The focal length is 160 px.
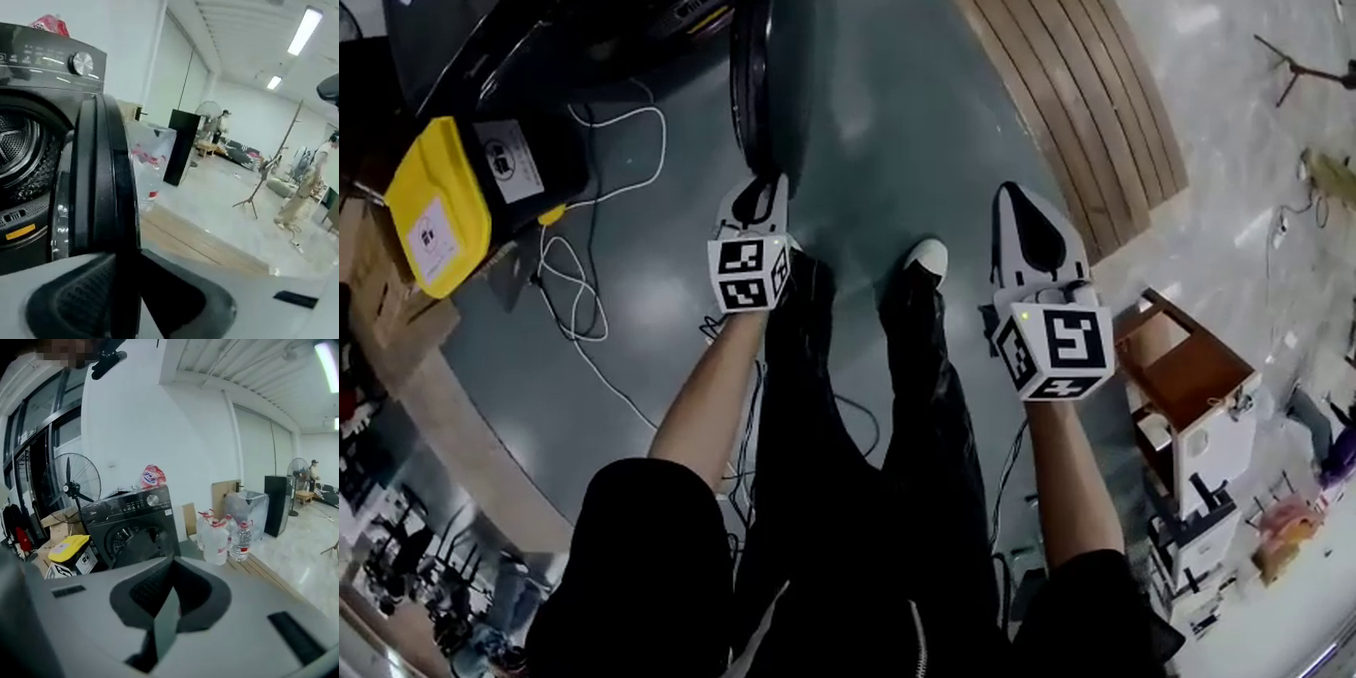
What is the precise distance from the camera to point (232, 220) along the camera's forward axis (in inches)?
78.60

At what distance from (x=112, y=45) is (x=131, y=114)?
30.89 inches

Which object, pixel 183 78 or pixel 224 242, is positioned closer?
pixel 224 242

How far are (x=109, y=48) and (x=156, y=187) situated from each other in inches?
53.23

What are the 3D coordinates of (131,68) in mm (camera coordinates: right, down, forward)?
(-362, -1126, 1529)

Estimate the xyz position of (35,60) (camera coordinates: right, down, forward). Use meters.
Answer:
(-0.265, -0.243, 0.212)

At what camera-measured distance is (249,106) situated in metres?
5.100

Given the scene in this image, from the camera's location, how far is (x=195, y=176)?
2.997 meters

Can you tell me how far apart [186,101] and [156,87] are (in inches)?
64.19

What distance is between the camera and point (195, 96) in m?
4.288

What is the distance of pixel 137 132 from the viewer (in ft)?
5.158

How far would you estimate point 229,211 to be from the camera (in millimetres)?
2200

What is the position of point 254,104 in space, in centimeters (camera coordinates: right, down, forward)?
(294.1, -213.0, 504.3)

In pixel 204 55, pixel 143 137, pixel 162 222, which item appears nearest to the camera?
pixel 162 222

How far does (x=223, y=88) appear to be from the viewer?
5175 mm

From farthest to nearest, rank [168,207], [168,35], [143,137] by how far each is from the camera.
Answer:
[168,35]
[168,207]
[143,137]

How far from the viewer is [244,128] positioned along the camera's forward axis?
17.328 ft

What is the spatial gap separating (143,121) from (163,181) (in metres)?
0.953

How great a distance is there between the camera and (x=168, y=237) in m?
1.242

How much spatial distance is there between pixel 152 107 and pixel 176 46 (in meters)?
1.309

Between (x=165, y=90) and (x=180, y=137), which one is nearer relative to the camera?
(x=180, y=137)

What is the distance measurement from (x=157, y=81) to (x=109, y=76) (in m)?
1.194

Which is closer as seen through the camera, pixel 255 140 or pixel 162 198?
pixel 162 198
